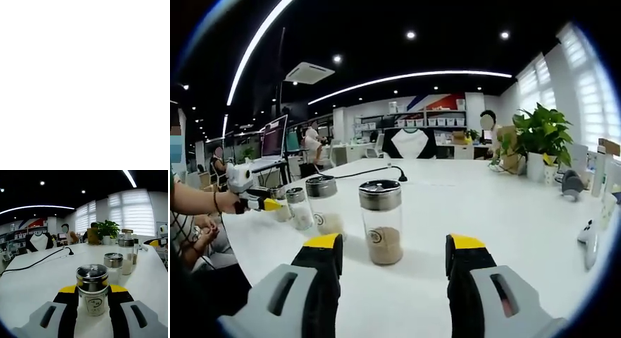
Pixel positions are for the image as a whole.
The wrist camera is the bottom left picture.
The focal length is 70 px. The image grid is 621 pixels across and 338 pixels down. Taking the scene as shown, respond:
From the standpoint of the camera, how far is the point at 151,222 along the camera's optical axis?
135.5 cm

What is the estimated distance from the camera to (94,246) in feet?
3.09

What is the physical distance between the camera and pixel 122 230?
5.436 feet

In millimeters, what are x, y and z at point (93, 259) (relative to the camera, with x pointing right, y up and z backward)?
(54, -30, -410)

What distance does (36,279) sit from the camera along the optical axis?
8.58 inches

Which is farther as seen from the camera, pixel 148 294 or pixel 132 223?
pixel 132 223

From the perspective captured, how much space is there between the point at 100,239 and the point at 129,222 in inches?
70.57

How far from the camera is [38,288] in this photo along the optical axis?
0.17 meters

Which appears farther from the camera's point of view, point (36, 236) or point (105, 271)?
point (36, 236)

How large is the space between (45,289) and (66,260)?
10.40 inches

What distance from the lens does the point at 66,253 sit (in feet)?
2.02

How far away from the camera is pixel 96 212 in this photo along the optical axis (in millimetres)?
2865

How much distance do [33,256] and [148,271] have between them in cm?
83.0

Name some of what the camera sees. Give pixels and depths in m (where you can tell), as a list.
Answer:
- small seasoning bottle [92, 290]: 0.079 m
- black power cable [42, 260]
- white table [31, 285]
- potted plant [109, 229]: 0.888 m

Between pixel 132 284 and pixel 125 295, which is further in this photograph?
pixel 132 284

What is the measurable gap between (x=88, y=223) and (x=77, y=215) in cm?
119.6

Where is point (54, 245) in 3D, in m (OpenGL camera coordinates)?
(-1.134, 0.335, -2.668)

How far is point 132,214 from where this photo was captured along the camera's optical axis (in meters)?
1.78
